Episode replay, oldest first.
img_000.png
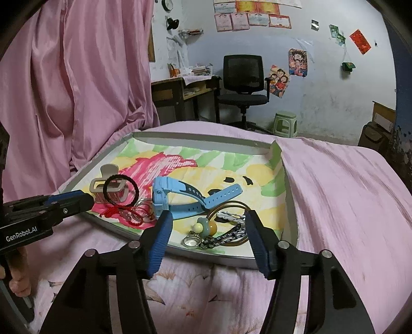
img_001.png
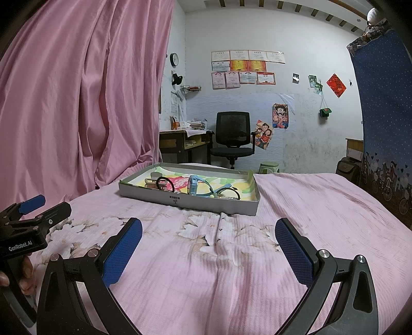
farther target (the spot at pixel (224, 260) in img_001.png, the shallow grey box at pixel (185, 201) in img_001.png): the shallow grey box at pixel (185, 201) in img_001.png
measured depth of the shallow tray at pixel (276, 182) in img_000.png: 23.6 centimeters
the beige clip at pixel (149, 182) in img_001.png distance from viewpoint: 38.0 centimeters
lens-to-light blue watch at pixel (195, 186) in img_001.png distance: 36.1 centimeters
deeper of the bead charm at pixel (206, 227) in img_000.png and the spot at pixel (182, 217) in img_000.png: the spot at pixel (182, 217) in img_000.png
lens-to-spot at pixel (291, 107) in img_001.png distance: 190.4 centimeters
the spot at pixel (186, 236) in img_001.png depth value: 23.4 centimeters
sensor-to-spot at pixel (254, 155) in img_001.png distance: 219.8 centimeters
